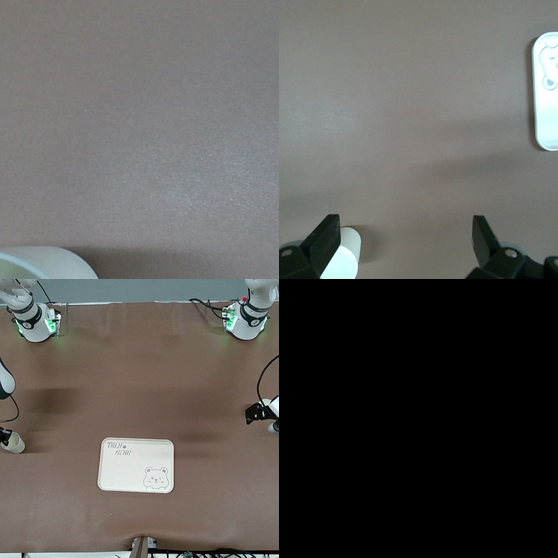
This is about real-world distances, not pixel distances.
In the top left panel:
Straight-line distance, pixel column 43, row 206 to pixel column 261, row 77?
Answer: 13.6 cm.
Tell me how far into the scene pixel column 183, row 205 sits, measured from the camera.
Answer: 21.0 cm.
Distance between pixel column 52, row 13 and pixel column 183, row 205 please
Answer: 12.9 cm.
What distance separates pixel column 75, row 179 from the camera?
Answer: 21.2 cm.
